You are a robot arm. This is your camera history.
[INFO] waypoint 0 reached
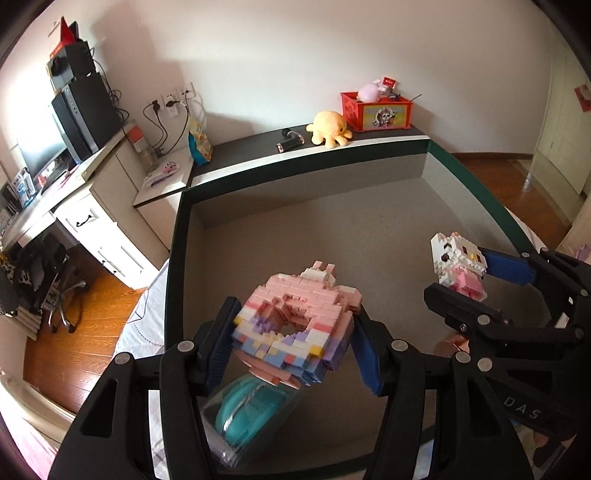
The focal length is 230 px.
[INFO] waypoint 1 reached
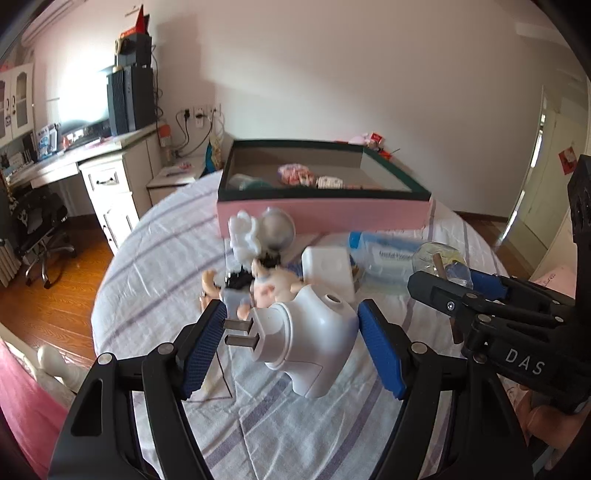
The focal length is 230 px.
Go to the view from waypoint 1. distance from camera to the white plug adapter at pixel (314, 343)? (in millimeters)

99

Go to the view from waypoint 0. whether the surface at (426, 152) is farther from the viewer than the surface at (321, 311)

yes

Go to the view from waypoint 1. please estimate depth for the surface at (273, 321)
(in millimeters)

103

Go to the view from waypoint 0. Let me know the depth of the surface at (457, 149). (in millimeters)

1333

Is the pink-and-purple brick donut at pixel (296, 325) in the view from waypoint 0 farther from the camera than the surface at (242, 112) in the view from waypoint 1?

no

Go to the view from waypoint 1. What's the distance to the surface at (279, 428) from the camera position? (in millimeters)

104

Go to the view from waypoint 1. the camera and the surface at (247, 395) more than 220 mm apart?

no

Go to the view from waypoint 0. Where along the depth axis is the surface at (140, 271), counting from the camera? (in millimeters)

958

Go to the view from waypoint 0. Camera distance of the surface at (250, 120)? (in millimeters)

1042

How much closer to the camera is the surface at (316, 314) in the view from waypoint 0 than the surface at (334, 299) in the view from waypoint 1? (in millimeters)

29

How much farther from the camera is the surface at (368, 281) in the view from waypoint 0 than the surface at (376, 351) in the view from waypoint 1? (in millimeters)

88

